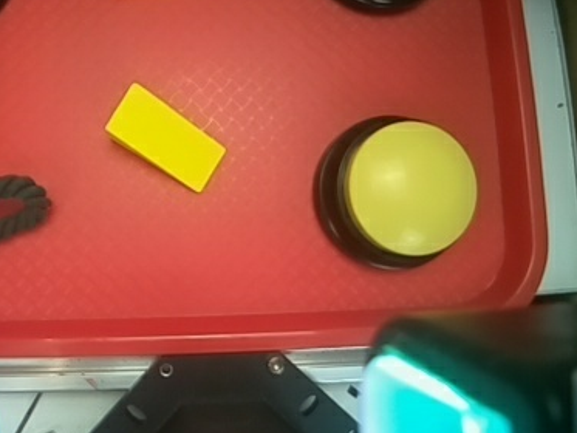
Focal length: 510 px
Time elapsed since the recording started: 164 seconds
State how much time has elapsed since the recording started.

164 seconds

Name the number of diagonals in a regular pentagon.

A regular pentagon has five diagonals.

Quick check: how far is the red tray at pixel (x=178, y=283) from the yellow wedge block at pixel (x=164, y=136)?

82mm

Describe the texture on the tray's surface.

a fine crisscross, woven-like pattern

Please determine how far apart the yellow button at pixel (x=406, y=189) and the spot at pixel (x=266, y=112) are.

89mm

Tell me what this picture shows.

A red tray holds a yellow block, a round yellow button on a dark base, and part of a dark rope, with black gripper parts along the bottom edge.

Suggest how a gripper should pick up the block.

Close the jaws gently across its two long, parallel sides and lift it straight up.

How far away does the red tray at pixel (x=178, y=283) sit from the point where this was shot?

282mm

